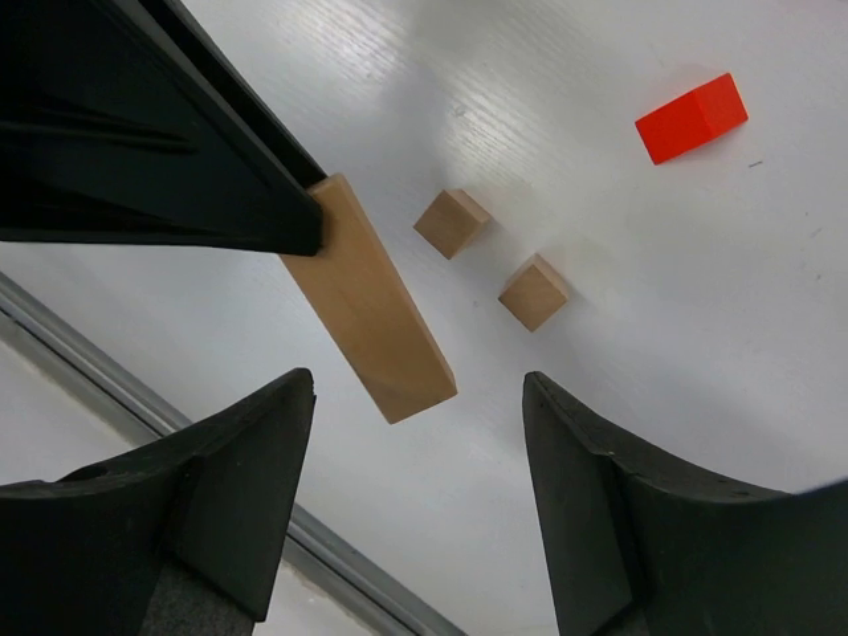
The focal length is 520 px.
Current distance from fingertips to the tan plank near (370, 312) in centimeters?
2.3 cm
